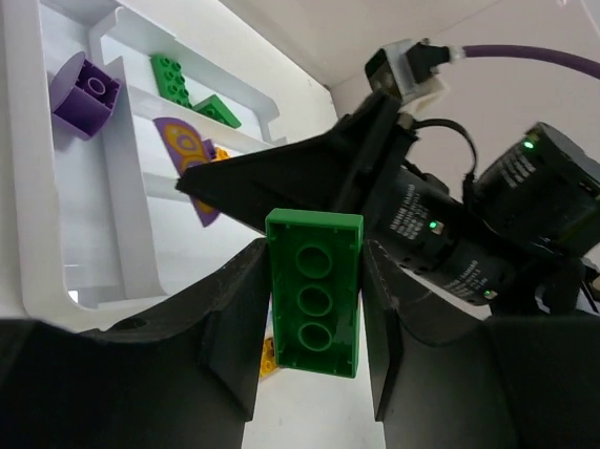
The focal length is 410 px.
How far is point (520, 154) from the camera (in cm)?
22.3
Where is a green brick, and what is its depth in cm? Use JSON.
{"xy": [313, 244], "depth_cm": 13.4}
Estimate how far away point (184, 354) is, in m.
0.062
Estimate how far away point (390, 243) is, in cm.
24.3
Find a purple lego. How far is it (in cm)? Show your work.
Pixel: (82, 91)
Opposite edges: (56, 74), (109, 117)
Size in the image = sqrt((109 - 56)^2 + (117 - 74)^2) = 68 px
Real size: about 4.7 cm
Depth = focal length * real size / size in the image = 410 * 4.7 / 68 = 28.3 cm
